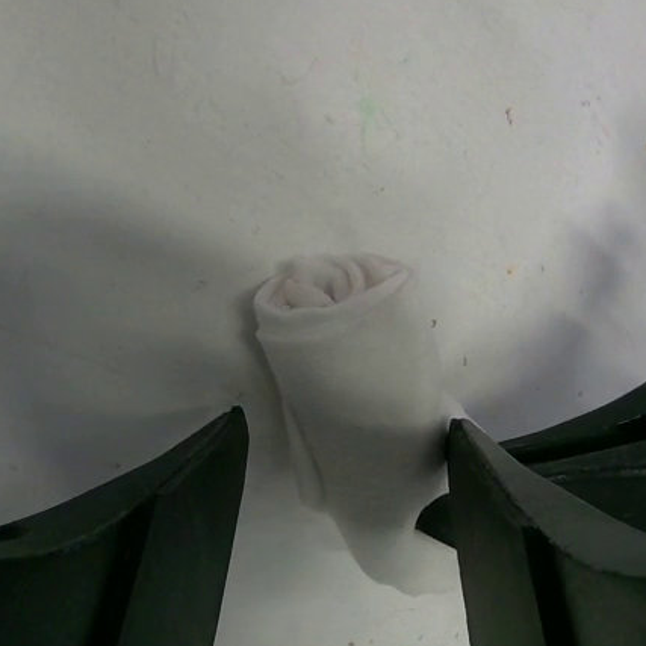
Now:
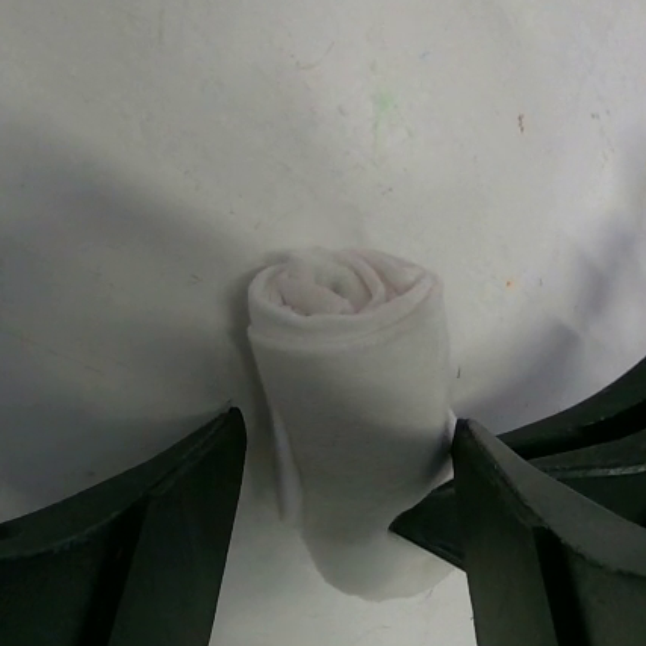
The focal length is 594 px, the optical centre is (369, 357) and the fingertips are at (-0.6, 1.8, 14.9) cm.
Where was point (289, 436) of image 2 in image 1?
[298, 424]
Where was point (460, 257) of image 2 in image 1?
[457, 249]
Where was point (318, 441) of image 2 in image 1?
[321, 428]
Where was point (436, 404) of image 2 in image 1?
[423, 393]
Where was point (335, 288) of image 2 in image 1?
[327, 288]
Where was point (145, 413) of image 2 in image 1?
[167, 410]
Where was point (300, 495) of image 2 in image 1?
[317, 482]
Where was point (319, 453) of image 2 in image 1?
[330, 439]
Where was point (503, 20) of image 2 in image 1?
[481, 20]
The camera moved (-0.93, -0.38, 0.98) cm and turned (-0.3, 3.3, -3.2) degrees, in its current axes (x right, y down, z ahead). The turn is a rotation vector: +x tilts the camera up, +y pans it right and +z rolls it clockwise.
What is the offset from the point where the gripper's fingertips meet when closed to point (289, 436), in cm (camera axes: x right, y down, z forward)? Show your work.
Same point in image 1: (298, 424)
Lens distortion: small
With the camera's turn undone = (298, 424) rotated by (0.3, -3.3, 3.2) degrees = (259, 416)
Disparity in x = 259 − 289 = -30 px
Pixels from centre = 259 − 369 = -110 px
Depth = (focal length × move right − pixels from centre × move ahead) ÷ disparity = (594 × (-0.93) − (-110) × 0.98) ÷ (-30) = (-552.42 − (-107.8)) ÷ (-30) = -444.62 ÷ (-30) = 14.8 cm
Right of the camera = (x − centre x) × depth ÷ focal length = (289 − 369) × 14.8 ÷ 594 = -2.0 cm
Down from the camera = (y − centre y) × depth ÷ focal length = (436 − 357) × 14.8 ÷ 594 = 2.0 cm
Offset = (right, down, depth) − fingertips = (-2.0, 2.0, 14.8) − (-0.6, 1.8, 14.9) = (-1.4, 0.2, -0.1) cm
Between the fingers? yes
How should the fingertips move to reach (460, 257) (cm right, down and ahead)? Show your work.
Same point in image 1: (457, 249)
Lens distortion: small
With the camera's turn undone = (457, 249) rotated by (0.3, -3.3, 3.2) degrees = (428, 251)
Disparity in x = 428 − 460 = -32 px
Pixels from centre = 428 − 369 = 59 px
Depth = (focal length × move right − pixels from centre × move ahead) ÷ disparity = (594 × (-0.93) − 59 × 0.98) ÷ (-32) = (-552.42 − 57.82) ÷ (-32) = -610.24 ÷ (-32) = 19.1 cm
Right of the camera = (x − centre x) × depth ÷ focal length = (460 − 369) × 19.1 ÷ 594 = 2.9 cm
Down from the camera = (y − centre y) × depth ÷ focal length = (257 − 357) × 19.1 ÷ 594 = -3.2 cm
Offset = (right, down, depth) − fingertips = (2.9, -3.2, 19.1) − (-0.6, 1.8, 14.9) = (3.5, -5.0, 4.2) cm
Between the fingers? no
